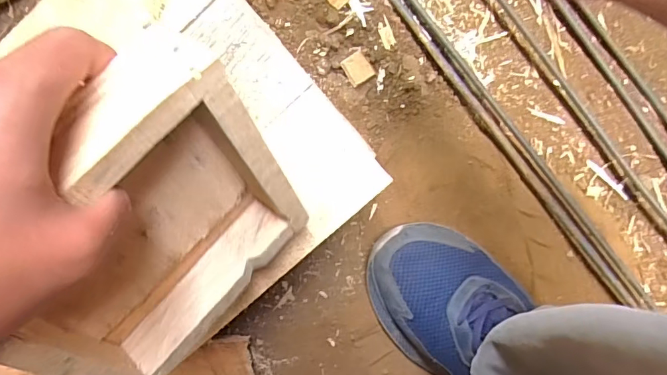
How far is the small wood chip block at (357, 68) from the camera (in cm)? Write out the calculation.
Edges: (348, 56), (366, 81)
Real size ≈ 2.9 cm
Size in pixels = sqrt((366 - 348)^2 + (81 - 56)^2) = 31 px
Focal length ≈ 470 px
Depth = focal length * real size / size in pixels = 470 * 2.9 / 31 = 44.0 cm
